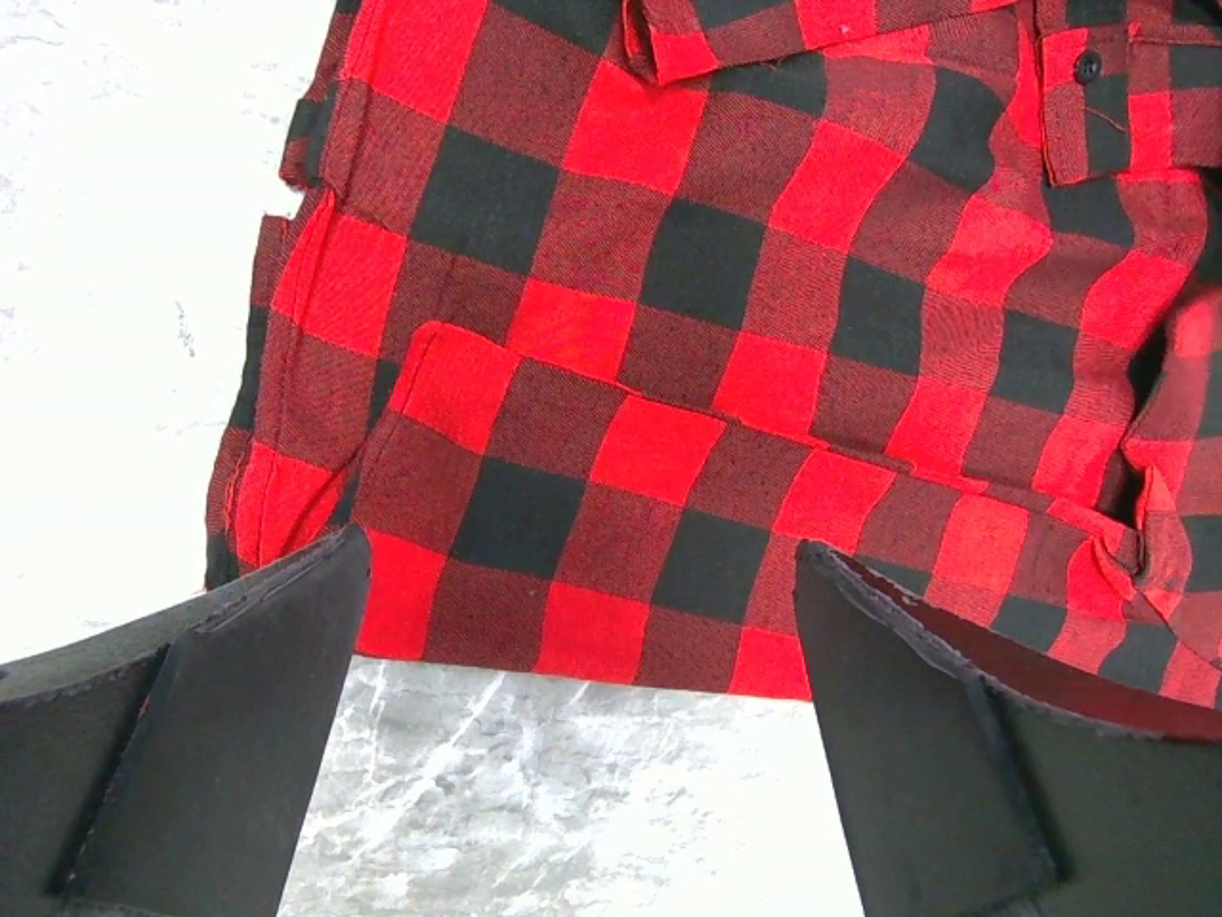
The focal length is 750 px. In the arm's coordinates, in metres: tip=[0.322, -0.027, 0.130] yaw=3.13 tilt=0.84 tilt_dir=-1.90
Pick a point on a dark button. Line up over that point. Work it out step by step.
Dark button: pixel (1089, 65)
Where the gripper would land: (485, 484)
Gap right in the picture ~ 0.249 m
Gap up in the picture ~ 0.168 m
Picture right, in the arm's axes = (cos(yaw), sin(yaw)) = (cos(3.13), sin(3.13)) = (-1.000, 0.012)
Picture up, in the arm's axes = (-sin(yaw), cos(yaw)) = (-0.012, -1.000)
Move = gap right * picture right + gap up * picture up = 0.249 * (-1.000, 0.012) + 0.168 * (-0.012, -1.000) = (-0.251, -0.165) m
Target = tip + move = (0.322, -0.027) + (-0.251, -0.165) = (0.071, -0.192) m
Length of the move = sqrt((-0.251)**2 + (-0.165)**2) = 0.300 m
Lined up before the move (within 0.02 m)? 0.300 >= 0.02, so no
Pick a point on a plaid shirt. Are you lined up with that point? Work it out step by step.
Plaid shirt: pixel (652, 295)
Where the gripper would land: (485, 484)
Gap right in the picture ~ 0.058 m
Gap up in the picture ~ 0.066 m
Picture right, in the arm's axes = (cos(yaw), sin(yaw)) = (cos(3.13), sin(3.13)) = (-1.000, 0.012)
Picture up, in the arm's axes = (-sin(yaw), cos(yaw)) = (-0.012, -1.000)
Move = gap right * picture right + gap up * picture up = 0.058 * (-1.000, 0.012) + 0.066 * (-0.012, -1.000) = (-0.059, -0.065) m
Target = tip + move = (0.322, -0.027) + (-0.059, -0.065) = (0.263, -0.092) m
Length of the move = sqrt((-0.059)**2 + (-0.065)**2) = 0.088 m
Lined up (within 0.02 m)? 0.088 >= 0.02, so no
